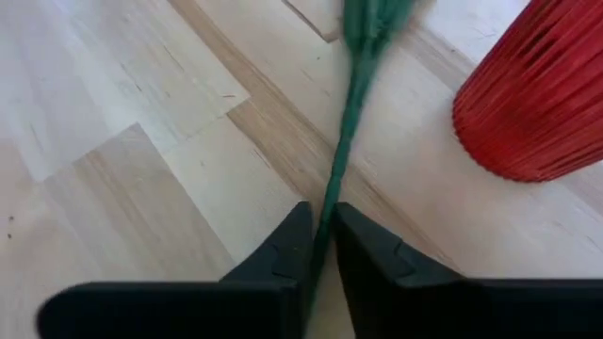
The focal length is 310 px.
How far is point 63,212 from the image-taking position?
107 mm

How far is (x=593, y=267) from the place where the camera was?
9.9cm

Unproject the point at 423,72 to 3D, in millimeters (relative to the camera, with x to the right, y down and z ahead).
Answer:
(51, -39, 125)

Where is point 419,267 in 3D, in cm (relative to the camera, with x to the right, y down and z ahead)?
(2.5, 2.1, 6.3)

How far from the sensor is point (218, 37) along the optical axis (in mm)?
132

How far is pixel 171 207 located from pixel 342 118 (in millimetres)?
71

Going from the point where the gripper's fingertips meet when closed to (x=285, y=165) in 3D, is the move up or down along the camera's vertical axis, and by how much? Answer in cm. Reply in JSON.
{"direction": "up", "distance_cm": 1.9}

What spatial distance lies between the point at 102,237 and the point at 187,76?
0.224 feet

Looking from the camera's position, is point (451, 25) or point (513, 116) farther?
point (451, 25)

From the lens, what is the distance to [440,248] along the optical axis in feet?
0.333

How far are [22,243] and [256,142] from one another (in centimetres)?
8.7

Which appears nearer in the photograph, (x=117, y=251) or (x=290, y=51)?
(x=117, y=251)

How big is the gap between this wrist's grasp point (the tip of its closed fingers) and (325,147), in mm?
26

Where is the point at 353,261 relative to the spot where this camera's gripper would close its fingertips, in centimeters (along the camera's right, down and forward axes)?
(0.4, 0.7, -2.8)

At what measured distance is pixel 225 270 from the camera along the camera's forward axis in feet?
0.328

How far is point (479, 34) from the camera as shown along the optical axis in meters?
0.132

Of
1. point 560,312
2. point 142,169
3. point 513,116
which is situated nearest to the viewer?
point 560,312

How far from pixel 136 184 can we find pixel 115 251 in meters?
0.024

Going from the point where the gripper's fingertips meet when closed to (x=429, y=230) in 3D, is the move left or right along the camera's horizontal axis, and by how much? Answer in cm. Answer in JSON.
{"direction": "right", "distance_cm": 3.3}

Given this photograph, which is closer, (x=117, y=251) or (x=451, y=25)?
(x=117, y=251)

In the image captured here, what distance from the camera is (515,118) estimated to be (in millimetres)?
91

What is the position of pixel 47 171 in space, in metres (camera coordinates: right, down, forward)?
(-0.093, 0.002, 0.112)

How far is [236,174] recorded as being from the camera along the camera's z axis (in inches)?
4.37

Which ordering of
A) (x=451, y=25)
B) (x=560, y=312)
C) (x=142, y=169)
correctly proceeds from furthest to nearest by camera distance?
(x=451, y=25), (x=142, y=169), (x=560, y=312)

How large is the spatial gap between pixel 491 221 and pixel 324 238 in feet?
0.190

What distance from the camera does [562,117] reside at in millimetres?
81

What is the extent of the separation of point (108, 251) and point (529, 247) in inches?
5.56
